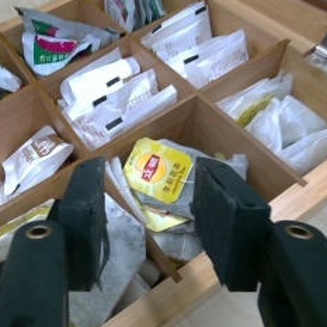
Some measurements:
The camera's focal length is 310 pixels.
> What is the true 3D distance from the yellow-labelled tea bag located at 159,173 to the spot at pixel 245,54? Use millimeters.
Somewhere around 112 mm.
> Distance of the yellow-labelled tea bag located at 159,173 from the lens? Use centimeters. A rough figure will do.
About 16 cm.
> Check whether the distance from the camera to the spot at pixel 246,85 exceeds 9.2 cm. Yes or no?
yes
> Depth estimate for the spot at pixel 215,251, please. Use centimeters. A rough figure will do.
It's 8 cm away.
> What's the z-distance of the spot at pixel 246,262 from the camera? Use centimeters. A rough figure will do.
The spot at pixel 246,262 sits about 8 cm away.
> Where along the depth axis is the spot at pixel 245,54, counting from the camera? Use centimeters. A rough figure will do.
Close to 21 cm.
